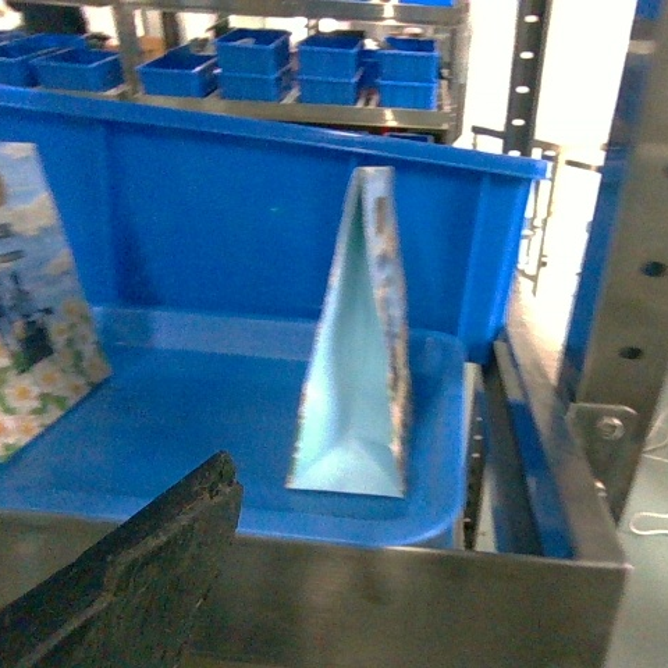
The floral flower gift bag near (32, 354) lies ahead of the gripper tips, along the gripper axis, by 19.3 cm.
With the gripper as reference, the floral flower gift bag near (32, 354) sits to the left.
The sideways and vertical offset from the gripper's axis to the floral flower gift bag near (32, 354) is 23.5 cm to the left and 9.2 cm down.
